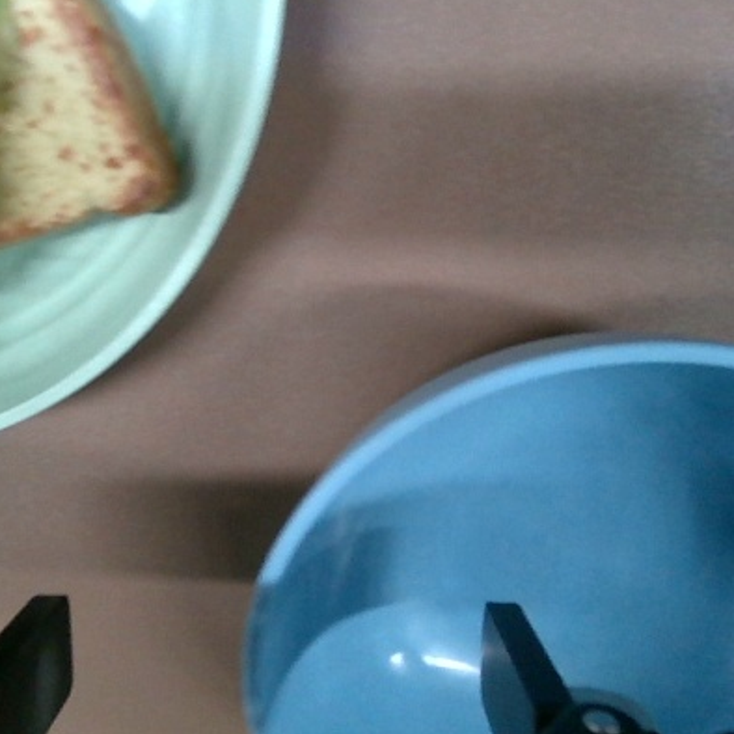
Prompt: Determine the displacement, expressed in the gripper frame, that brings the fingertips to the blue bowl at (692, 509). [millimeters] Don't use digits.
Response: Ninety-four millimetres to the right, thirty-one millimetres up, one millimetre forward.

